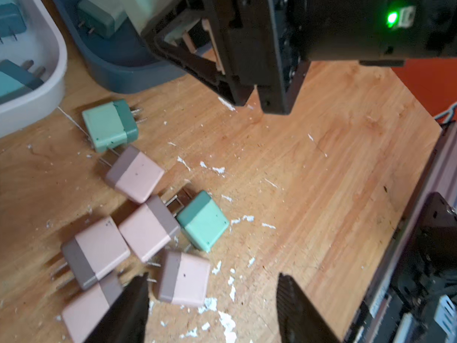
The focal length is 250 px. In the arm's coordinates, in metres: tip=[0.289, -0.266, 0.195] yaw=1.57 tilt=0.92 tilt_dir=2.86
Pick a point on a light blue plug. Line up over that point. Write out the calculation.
Light blue plug: pixel (9, 81)
Where the gripper would land: (148, 270)
Error right in the picture ~ -0.145 m
Error up in the picture ~ 0.152 m
Picture right, in the arm's axes = (cos(yaw), sin(yaw)) = (cos(1.57), sin(1.57)) = (0.001, 1.000)
Picture up, in the arm's axes = (-sin(yaw), cos(yaw)) = (-1.000, 0.001)
Move = error right * picture right + error up * picture up = -0.145 * (0.001, 1.000) + 0.152 * (-1.000, 0.001) = (-0.152, -0.145) m
New position = tip + move = (0.289, -0.266) + (-0.152, -0.145) = (0.137, -0.411) m
Length of the move = sqrt((-0.152)**2 + (-0.145)**2) = 0.210 m
Lined up before moving (within 0.02 m)? 0.210 >= 0.02, so no
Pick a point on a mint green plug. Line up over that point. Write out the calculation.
Mint green plug: pixel (204, 222)
Where the gripper would land: (148, 270)
Error right in the picture ~ 0.048 m
Error up in the picture ~ 0.041 m
Picture right, in the arm's axes = (cos(yaw), sin(yaw)) = (cos(1.57), sin(1.57)) = (0.001, 1.000)
Picture up, in the arm's axes = (-sin(yaw), cos(yaw)) = (-1.000, 0.001)
Move = error right * picture right + error up * picture up = 0.048 * (0.001, 1.000) + 0.041 * (-1.000, 0.001) = (-0.041, 0.048) m
New position = tip + move = (0.289, -0.266) + (-0.041, 0.048) = (0.248, -0.218) m
Length of the move = sqrt((-0.041)**2 + 0.048**2) = 0.063 m
Lined up before moving (within 0.02 m)? 0.063 >= 0.02, so no
